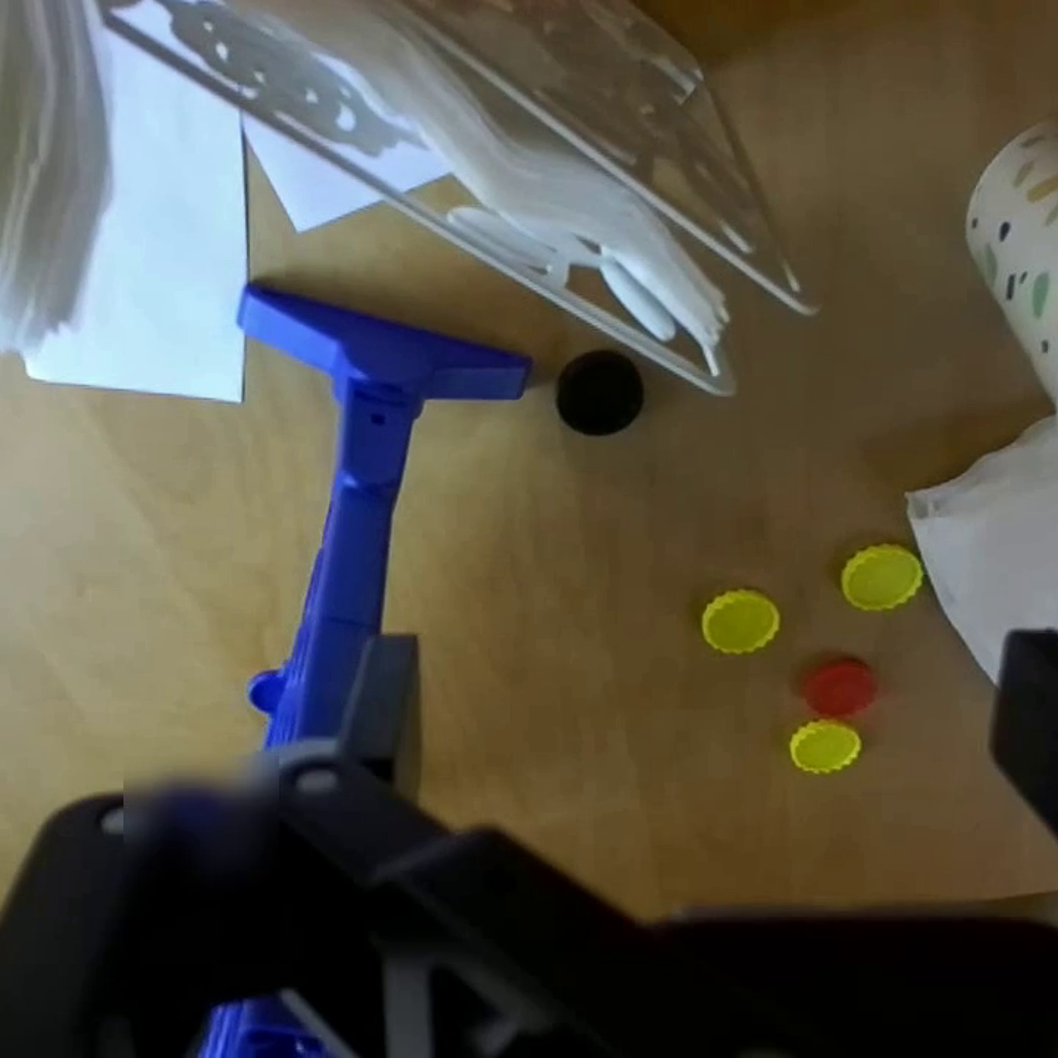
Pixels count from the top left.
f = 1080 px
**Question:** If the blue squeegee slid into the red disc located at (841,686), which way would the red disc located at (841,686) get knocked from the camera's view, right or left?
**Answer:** right

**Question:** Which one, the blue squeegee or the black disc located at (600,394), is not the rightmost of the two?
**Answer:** the blue squeegee

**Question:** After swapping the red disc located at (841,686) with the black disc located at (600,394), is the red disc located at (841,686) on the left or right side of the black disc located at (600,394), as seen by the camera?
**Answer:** left

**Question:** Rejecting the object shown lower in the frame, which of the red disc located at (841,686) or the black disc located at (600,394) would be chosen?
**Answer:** the black disc

